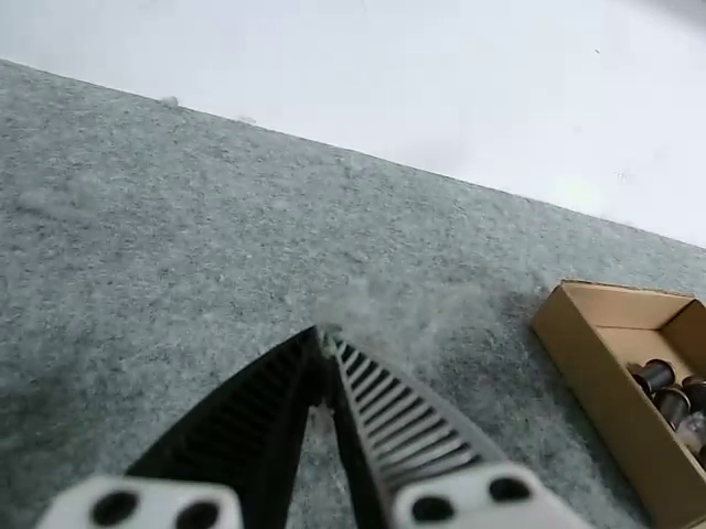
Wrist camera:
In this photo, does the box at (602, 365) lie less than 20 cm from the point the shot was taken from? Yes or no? no
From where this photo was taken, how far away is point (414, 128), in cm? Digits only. 46.0
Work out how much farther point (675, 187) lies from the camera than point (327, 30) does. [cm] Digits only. 16.7
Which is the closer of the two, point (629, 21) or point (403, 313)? point (403, 313)
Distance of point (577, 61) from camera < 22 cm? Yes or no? no
